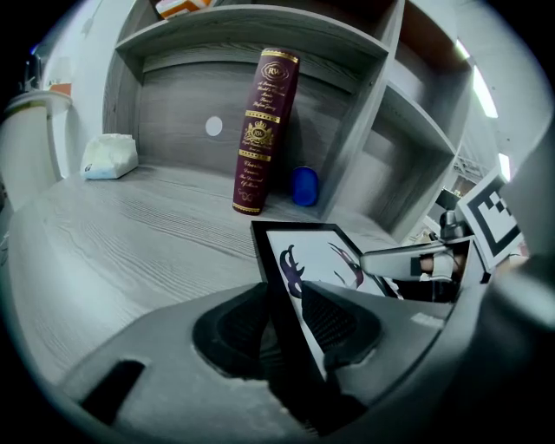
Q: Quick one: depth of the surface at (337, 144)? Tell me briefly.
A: About 24.8cm.
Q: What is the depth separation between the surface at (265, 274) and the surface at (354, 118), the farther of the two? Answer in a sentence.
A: The surface at (354, 118) is 7.3cm farther back.
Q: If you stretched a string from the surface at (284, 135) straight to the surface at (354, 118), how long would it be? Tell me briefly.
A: approx 14.2cm
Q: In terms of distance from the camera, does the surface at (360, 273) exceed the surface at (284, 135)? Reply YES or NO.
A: NO
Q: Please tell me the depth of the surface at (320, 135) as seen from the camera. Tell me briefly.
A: About 27.1cm from the camera.
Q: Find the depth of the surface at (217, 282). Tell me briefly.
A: Depth: 10.2cm.
